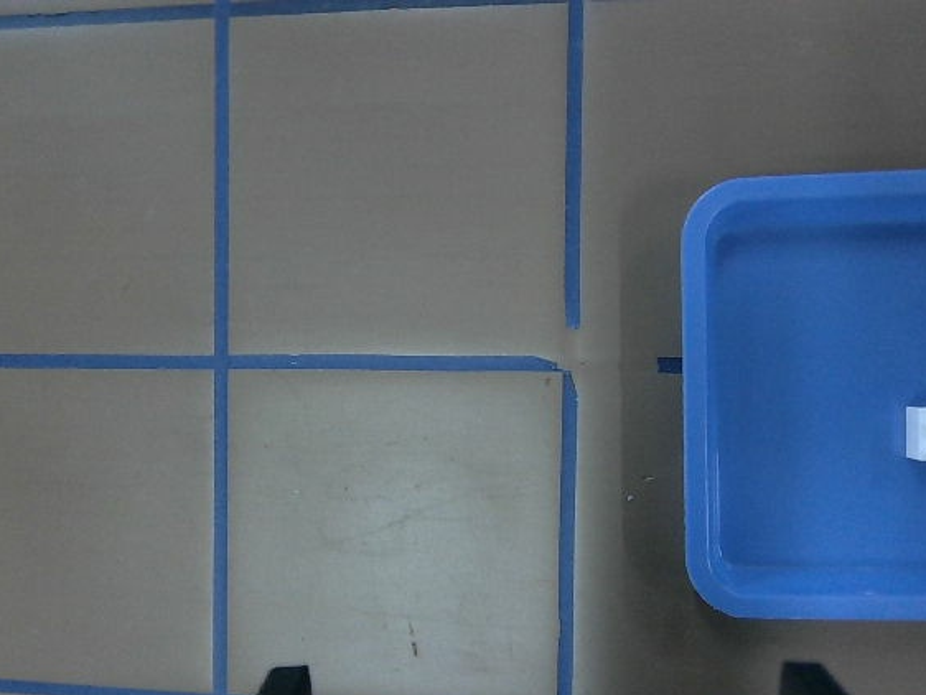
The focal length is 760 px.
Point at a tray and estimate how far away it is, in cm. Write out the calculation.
Pixel: (752, 328)
Opposite edges: (846, 173), (846, 620)
Apparent size = 620 - 173 = 447 px
Physical size: about 26.5 cm
Distance = focal length * physical size / apparent size = 760 * 26.5 / 447 = 45.1 cm
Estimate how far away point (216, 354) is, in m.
0.53
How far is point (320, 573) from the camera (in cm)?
52.7
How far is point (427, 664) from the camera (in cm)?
52.0
